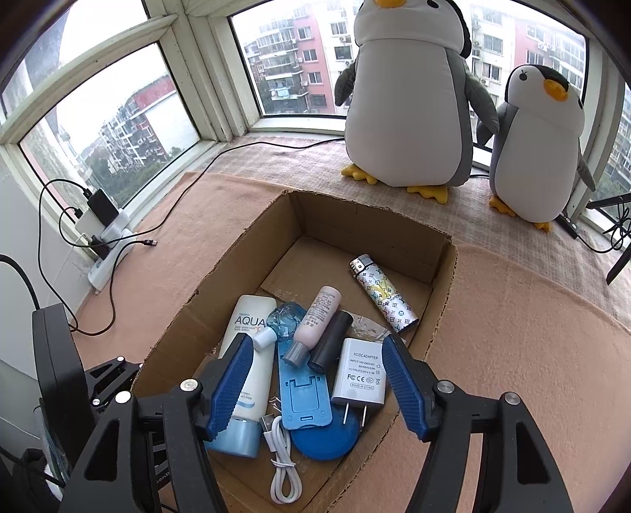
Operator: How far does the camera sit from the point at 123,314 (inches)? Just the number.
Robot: 10.6
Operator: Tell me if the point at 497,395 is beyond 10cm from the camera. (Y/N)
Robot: Y
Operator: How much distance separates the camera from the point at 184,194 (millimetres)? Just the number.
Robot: 394
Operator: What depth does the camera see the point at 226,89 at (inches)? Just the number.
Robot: 15.3
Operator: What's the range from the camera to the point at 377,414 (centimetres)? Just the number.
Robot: 14.2
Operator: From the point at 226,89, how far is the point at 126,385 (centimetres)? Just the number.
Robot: 55.3
